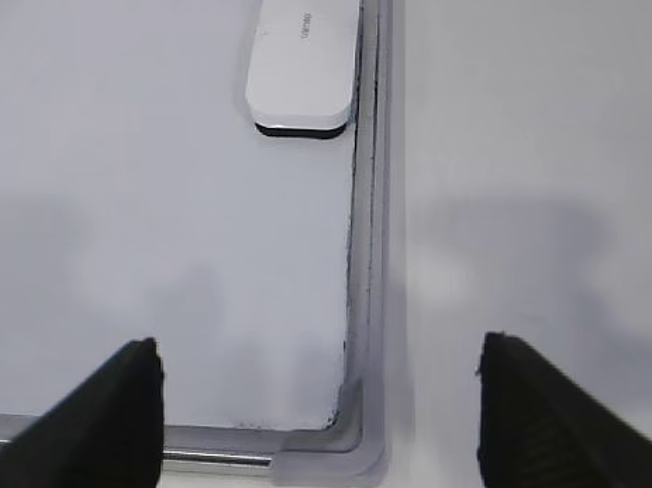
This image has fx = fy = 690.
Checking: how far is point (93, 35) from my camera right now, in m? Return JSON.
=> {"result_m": 0.458}
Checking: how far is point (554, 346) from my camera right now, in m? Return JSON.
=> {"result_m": 0.332}
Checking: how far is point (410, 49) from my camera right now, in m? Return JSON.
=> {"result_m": 0.451}
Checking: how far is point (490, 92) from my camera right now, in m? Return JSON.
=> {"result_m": 0.428}
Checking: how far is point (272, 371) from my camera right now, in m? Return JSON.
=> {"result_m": 0.322}
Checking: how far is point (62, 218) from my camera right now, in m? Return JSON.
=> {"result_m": 0.372}
